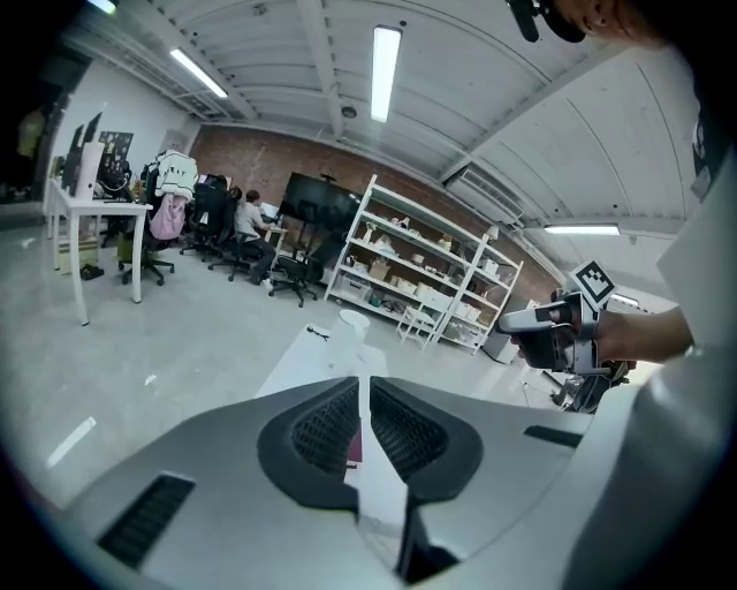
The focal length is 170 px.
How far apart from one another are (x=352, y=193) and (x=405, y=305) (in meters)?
2.25

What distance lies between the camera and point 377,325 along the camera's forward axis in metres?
2.70

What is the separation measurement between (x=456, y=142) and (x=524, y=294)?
386.2 cm

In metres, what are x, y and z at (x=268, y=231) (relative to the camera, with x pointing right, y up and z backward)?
(-1.518, 0.918, -2.480)

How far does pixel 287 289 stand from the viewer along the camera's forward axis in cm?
251.2

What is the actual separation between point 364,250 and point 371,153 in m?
1.91

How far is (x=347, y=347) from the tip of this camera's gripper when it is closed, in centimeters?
59.2

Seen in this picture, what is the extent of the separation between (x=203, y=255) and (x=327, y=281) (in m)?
2.22

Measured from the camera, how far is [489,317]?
308.5cm

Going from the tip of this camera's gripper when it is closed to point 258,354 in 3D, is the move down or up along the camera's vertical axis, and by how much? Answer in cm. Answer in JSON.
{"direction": "down", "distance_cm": 44.7}

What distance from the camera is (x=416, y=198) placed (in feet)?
10.10

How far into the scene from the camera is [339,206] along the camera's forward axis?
2679 mm

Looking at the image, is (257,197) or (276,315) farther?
(257,197)

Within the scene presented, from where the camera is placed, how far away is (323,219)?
2.73 meters

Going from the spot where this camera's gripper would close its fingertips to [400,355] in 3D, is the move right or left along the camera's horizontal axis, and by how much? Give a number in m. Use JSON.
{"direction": "right", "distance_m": 0.436}

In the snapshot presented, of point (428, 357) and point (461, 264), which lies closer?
point (428, 357)

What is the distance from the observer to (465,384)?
198.4cm

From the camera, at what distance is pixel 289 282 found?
2440mm

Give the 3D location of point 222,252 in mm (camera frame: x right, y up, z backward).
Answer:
(-2461, 627, -2500)

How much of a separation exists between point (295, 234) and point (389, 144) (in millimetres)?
2473

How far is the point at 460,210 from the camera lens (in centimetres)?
312.9

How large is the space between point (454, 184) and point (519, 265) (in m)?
1.97

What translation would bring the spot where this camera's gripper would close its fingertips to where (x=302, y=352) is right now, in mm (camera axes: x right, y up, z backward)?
(-301, -239, -651)

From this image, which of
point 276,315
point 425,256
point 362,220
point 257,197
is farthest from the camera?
point 425,256

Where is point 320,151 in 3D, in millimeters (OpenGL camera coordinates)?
(-872, 2700, -2848)

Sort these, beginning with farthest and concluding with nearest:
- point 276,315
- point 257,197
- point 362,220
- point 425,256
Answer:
point 425,256 > point 362,220 > point 257,197 > point 276,315

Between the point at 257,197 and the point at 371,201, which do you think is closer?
the point at 257,197
